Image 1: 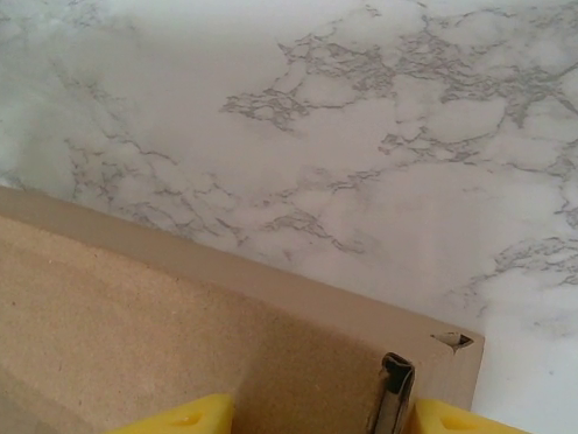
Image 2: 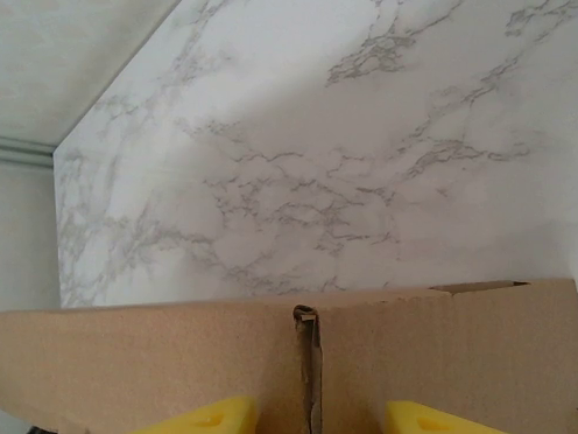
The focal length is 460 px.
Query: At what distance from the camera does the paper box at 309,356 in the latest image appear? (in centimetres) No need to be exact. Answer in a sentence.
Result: Its depth is about 9 centimetres.
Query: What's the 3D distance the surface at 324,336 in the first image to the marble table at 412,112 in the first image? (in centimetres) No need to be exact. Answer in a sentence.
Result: That's roughly 20 centimetres.
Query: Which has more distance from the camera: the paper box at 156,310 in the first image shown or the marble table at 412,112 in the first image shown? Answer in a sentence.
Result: The marble table sits farther back.
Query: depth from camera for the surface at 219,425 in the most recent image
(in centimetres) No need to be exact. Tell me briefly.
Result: 8 centimetres.
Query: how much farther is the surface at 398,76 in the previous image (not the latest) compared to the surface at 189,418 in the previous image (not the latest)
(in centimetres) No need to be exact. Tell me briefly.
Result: Roughly 18 centimetres farther from the camera.
